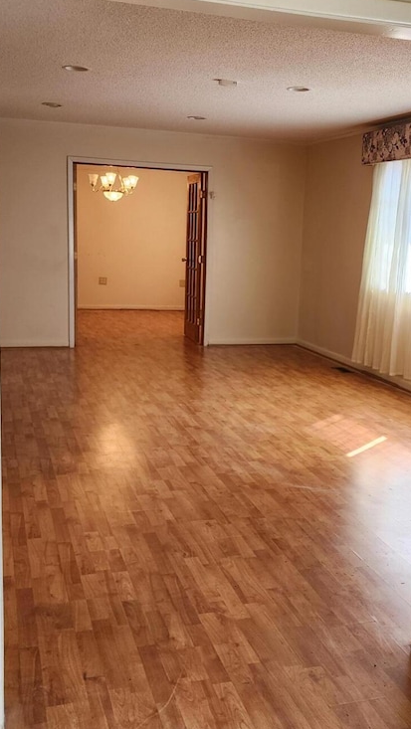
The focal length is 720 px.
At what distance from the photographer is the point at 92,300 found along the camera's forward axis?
11.7m

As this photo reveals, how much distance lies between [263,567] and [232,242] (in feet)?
19.6

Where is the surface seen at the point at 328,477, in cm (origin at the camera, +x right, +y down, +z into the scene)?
(75, 69, 433)

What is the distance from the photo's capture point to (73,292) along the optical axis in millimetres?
8235

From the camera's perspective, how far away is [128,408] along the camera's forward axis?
224 inches

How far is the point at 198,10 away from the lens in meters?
1.99

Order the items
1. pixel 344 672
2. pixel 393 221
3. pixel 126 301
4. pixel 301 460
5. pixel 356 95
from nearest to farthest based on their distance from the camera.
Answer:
pixel 344 672 → pixel 301 460 → pixel 356 95 → pixel 393 221 → pixel 126 301

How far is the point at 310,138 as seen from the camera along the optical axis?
8166mm

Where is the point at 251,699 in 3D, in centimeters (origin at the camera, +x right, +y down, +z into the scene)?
(15, 105, 226)

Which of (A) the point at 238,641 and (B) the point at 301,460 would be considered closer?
(A) the point at 238,641

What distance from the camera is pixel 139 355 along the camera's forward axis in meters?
7.91

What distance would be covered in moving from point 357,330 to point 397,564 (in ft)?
14.6

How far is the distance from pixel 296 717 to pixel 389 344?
5.09m

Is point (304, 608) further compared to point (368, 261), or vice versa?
point (368, 261)

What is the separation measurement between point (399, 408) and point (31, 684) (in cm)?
446

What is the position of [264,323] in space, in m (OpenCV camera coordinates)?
(0.74, -0.51, 8.97)

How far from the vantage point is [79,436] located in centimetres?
492

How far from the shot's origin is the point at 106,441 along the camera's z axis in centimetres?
483

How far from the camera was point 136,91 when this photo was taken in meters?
5.78

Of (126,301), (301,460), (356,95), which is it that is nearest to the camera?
(301,460)

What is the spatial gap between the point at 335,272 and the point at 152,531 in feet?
17.2

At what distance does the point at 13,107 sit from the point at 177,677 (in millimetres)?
6079

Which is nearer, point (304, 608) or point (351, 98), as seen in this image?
point (304, 608)
